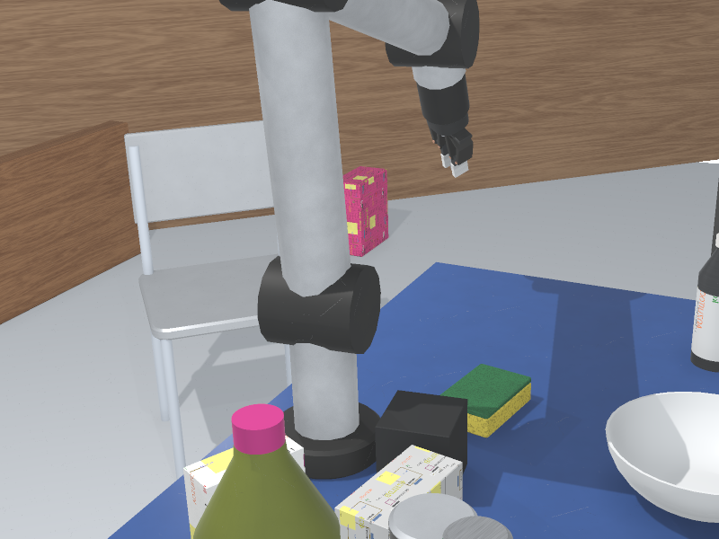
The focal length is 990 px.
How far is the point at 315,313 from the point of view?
1002mm

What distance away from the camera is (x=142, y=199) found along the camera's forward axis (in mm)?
2647

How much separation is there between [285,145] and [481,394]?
1.337 ft

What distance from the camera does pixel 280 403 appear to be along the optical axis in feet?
3.997

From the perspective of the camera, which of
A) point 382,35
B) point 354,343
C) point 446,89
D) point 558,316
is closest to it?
point 354,343

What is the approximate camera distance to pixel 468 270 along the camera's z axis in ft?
5.280

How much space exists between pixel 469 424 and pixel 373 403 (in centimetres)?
13.4

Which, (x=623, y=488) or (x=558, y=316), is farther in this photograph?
(x=558, y=316)

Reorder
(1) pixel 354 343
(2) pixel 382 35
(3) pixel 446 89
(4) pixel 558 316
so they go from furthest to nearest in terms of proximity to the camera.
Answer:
(4) pixel 558 316
(3) pixel 446 89
(2) pixel 382 35
(1) pixel 354 343

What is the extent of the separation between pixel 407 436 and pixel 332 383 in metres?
0.104

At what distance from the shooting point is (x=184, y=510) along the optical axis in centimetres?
101.6

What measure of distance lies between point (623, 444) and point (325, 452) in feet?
1.027

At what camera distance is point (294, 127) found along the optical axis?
92.1 cm

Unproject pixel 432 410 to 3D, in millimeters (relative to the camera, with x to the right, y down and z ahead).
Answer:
(76, 146, 1027)

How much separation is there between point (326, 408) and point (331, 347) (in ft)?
0.245

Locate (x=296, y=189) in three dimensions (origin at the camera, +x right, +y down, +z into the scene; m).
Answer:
(-0.061, -0.077, 0.951)

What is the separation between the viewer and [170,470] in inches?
104.19

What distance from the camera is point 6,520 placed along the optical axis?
245.9 cm

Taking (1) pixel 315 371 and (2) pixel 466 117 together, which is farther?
(2) pixel 466 117

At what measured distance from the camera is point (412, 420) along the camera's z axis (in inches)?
39.69

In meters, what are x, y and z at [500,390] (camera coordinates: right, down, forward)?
(0.165, 0.142, 1.167)

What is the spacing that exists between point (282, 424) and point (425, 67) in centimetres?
83.5

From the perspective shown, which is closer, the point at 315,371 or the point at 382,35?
the point at 315,371
